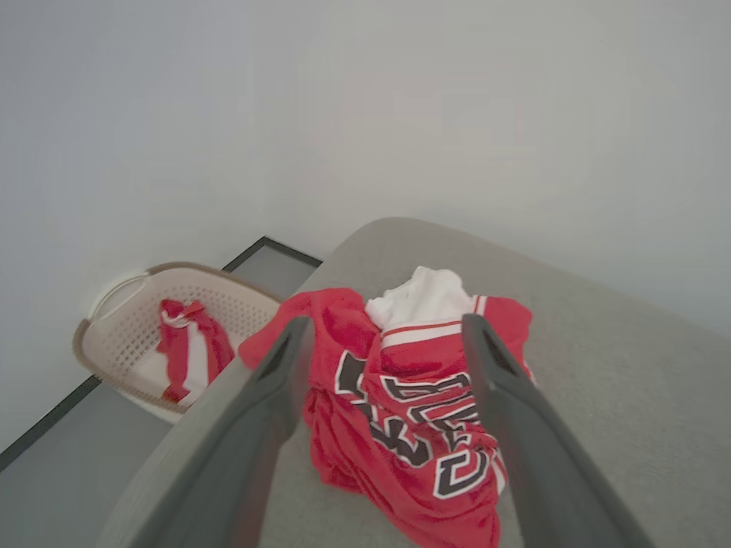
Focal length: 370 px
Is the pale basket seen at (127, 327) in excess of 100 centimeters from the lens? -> no
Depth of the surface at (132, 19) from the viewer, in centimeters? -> 46 centimeters
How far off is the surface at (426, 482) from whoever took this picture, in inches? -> 9 inches
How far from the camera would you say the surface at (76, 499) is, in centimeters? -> 49 centimeters
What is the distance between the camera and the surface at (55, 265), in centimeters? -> 51 centimeters
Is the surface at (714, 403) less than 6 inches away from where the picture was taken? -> no
